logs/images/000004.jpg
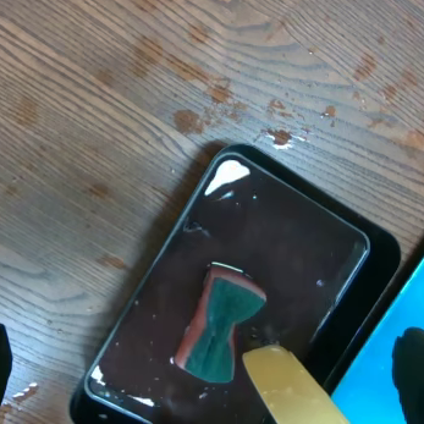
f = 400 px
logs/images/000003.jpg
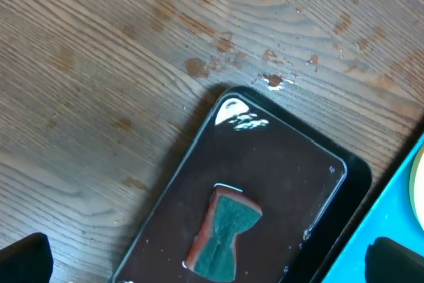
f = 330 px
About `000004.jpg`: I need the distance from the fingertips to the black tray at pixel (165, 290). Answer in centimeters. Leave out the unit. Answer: 26.2
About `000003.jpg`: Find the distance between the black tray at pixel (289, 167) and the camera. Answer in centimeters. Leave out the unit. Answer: 36.3
